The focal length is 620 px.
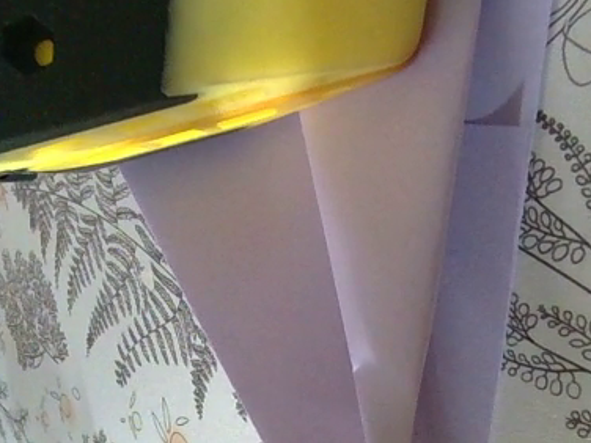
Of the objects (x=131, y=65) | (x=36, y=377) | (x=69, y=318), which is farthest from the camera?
(x=36, y=377)

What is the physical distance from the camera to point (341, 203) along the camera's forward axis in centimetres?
10.5

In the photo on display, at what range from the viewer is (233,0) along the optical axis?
6.7cm

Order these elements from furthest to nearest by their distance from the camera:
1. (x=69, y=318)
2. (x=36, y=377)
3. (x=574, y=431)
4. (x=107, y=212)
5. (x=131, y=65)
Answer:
(x=36, y=377), (x=69, y=318), (x=107, y=212), (x=574, y=431), (x=131, y=65)

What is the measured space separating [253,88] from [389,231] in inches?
1.43

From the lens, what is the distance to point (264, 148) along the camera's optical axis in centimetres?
12.1

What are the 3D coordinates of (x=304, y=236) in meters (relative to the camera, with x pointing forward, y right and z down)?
(0.117, 0.002, 0.003)

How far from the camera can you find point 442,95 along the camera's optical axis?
91 millimetres

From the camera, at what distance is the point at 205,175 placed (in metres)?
0.130

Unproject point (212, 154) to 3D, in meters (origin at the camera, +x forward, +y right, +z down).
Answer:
(0.128, -0.017, -0.014)

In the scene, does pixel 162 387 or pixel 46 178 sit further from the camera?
pixel 46 178

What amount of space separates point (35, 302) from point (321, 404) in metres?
0.164

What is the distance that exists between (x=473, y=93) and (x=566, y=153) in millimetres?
16

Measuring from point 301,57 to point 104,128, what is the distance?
0.080 ft

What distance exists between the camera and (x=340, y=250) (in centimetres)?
10.7

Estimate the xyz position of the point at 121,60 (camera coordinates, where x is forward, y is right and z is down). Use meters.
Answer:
(0.066, -0.018, -0.017)

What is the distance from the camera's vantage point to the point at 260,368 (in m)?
0.129

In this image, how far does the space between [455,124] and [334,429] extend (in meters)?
0.062

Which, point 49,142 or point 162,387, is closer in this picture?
point 49,142

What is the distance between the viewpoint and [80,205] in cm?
20.0

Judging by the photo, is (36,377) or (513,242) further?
(36,377)

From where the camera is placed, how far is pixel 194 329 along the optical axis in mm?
157

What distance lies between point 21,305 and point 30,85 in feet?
0.696
